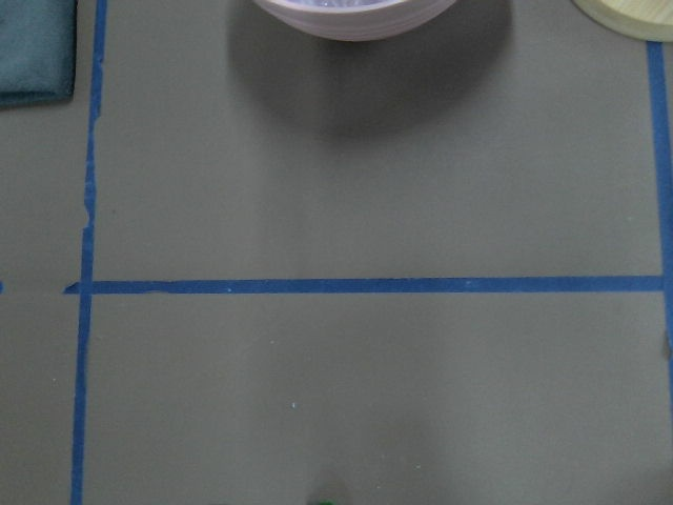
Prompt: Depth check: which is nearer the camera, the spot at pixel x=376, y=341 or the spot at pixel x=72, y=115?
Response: The spot at pixel x=376, y=341.

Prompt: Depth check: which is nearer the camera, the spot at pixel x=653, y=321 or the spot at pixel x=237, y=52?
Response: The spot at pixel x=653, y=321.

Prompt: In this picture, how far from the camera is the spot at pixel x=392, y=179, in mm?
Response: Roughly 335 millimeters.

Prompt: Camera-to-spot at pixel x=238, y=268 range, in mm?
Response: Roughly 346 millimeters.

